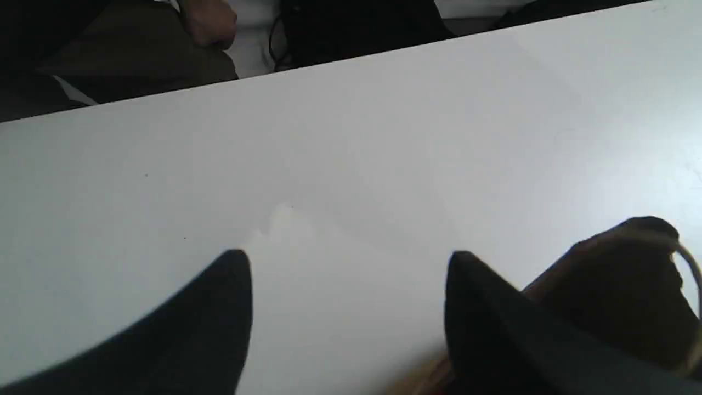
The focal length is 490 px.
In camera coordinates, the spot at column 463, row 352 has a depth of 10.9 centimetres.
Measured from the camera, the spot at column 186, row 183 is 52.8 centimetres away.
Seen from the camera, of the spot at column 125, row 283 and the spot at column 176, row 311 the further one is the spot at column 125, row 283.
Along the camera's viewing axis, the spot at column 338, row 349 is 47.2 centimetres out.
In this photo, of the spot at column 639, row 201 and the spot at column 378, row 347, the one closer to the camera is the spot at column 378, row 347.
